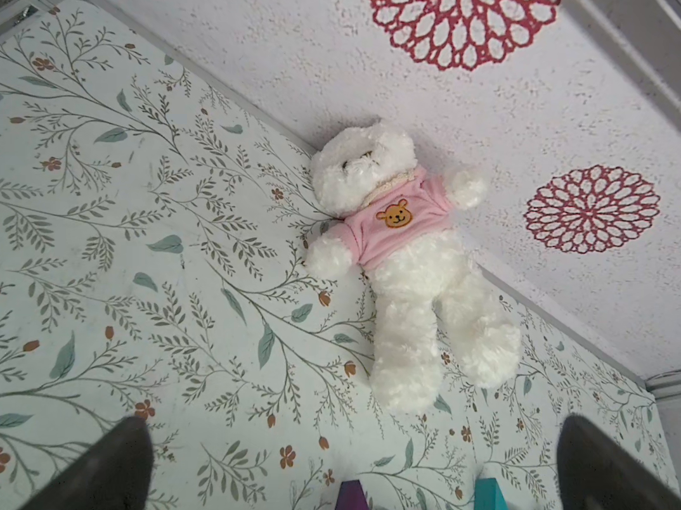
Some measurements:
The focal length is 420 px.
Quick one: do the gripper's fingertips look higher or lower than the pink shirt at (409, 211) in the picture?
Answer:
lower
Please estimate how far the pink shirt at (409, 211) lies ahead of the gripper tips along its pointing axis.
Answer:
0.359 m
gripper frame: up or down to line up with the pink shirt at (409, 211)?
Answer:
down
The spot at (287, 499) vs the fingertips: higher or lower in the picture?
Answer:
lower
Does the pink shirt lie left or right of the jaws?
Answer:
right
